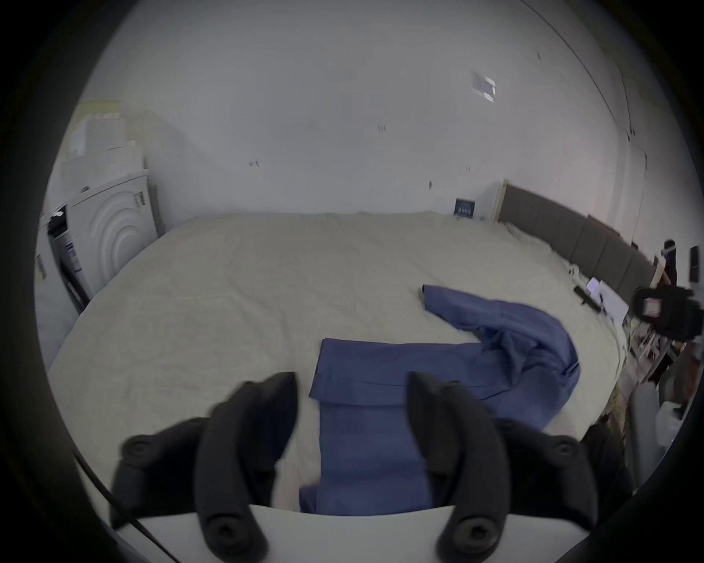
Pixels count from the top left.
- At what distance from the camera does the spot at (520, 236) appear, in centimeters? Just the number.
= 89.9
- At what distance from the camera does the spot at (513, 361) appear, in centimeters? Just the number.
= 26.0
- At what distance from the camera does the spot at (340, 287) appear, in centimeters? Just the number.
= 43.9
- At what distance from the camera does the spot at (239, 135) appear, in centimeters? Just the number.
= 76.3
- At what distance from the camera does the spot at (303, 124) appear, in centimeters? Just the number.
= 80.7
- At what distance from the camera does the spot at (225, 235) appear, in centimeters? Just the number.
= 65.2
